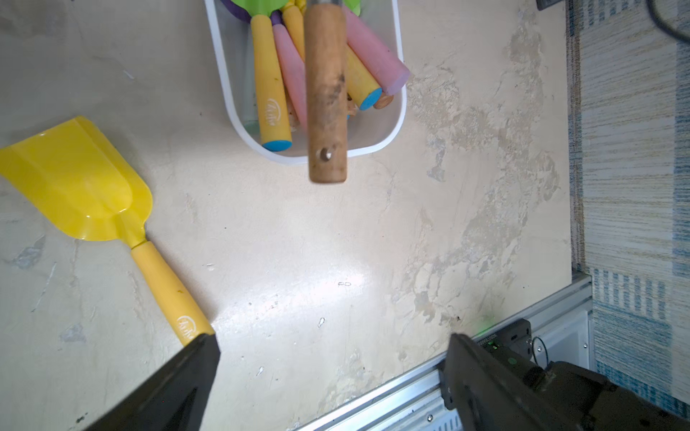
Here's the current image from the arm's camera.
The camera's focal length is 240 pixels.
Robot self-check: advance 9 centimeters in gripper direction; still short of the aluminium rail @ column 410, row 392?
Yes.
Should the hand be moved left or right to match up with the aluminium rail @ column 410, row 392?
Right.
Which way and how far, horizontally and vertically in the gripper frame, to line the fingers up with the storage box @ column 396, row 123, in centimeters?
It's 6.0 centimeters to the right and 5.3 centimeters up in the gripper's frame.
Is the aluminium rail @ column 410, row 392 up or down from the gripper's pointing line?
Move down.
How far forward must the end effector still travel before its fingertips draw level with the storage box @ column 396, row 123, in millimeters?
It's 177 millimeters.
